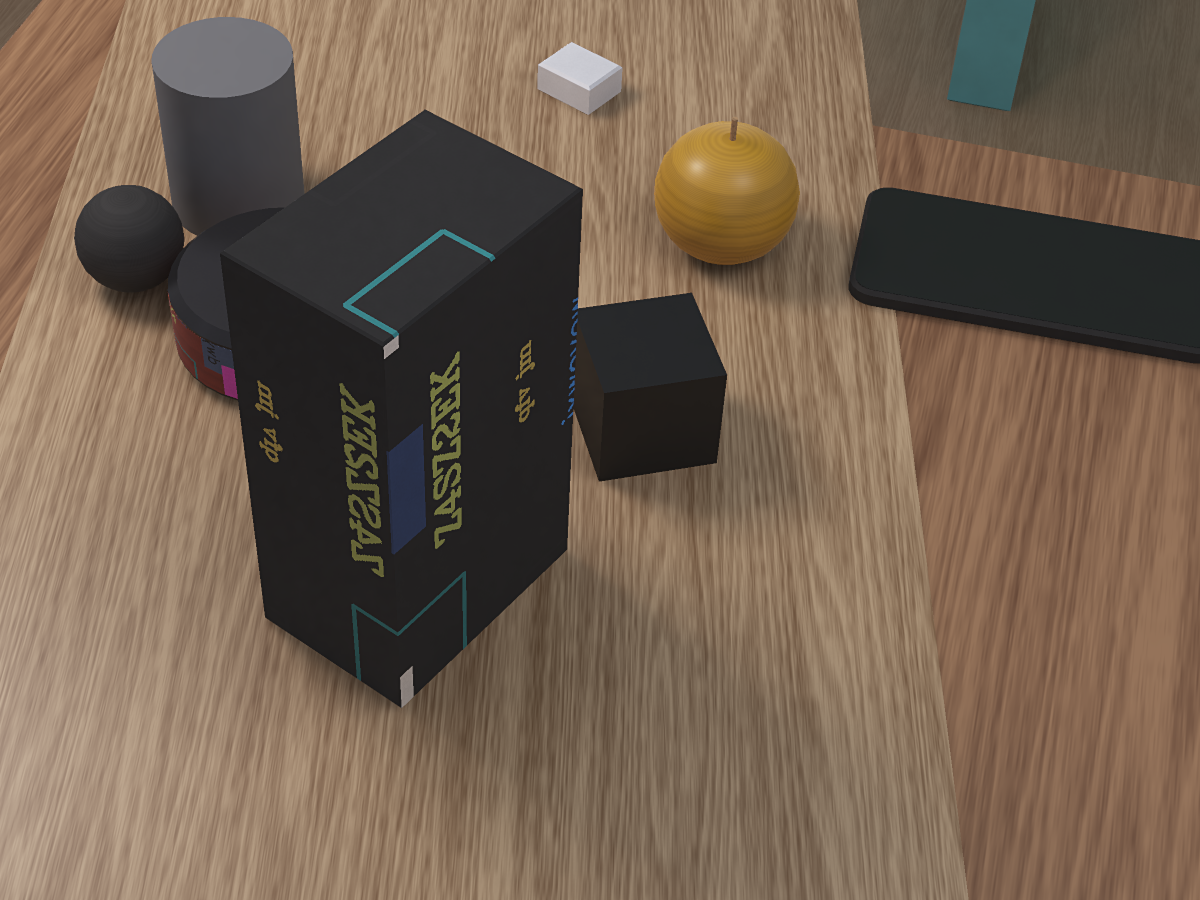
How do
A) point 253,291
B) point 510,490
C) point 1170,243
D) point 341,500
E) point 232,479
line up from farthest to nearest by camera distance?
point 1170,243, point 232,479, point 510,490, point 341,500, point 253,291

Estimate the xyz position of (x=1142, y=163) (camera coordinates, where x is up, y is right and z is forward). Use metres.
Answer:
(0.305, 0.577, 2.119)

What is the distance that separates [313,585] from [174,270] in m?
0.174

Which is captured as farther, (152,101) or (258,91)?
(152,101)

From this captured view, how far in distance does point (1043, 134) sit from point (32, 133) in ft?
4.850

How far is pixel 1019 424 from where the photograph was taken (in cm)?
77.5

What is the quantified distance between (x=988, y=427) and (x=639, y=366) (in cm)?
14.8

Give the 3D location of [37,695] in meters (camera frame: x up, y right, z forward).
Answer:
(-0.082, -0.187, 0.664)

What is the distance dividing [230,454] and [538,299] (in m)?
0.186

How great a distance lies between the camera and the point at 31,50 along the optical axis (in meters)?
0.921

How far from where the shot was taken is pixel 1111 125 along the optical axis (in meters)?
2.165

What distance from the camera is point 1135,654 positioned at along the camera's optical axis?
69.7cm

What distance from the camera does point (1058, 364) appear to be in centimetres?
80.0

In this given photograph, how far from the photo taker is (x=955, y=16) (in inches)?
90.61

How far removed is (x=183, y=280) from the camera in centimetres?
76.0

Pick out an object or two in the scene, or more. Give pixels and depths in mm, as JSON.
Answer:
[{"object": "cylinder", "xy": [227, 119], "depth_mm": 786}, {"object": "block", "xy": [648, 386], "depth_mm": 713}]

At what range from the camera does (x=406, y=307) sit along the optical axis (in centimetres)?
55.9

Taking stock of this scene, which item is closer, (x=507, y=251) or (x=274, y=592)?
(x=507, y=251)
